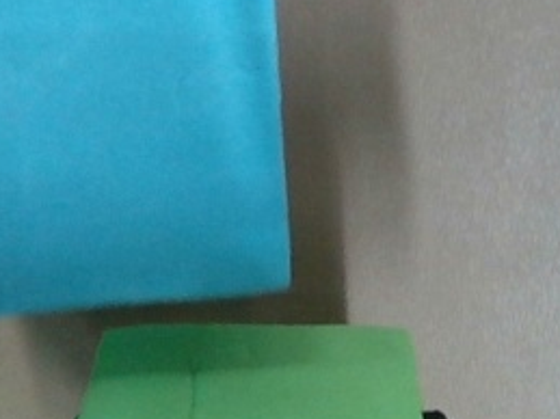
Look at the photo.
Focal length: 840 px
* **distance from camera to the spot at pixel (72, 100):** 12 cm
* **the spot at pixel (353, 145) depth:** 19 cm
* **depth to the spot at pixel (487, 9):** 18 cm
